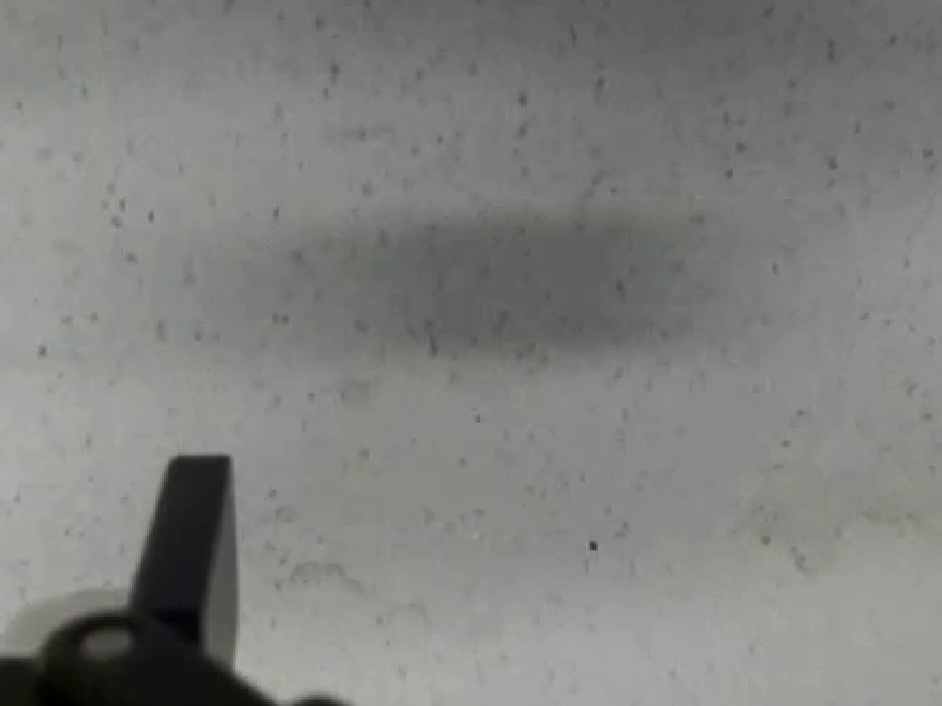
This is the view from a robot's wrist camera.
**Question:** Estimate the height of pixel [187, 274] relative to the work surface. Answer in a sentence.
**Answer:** Relative to the work surface, the height of pixel [187, 274] is 0.000 metres.

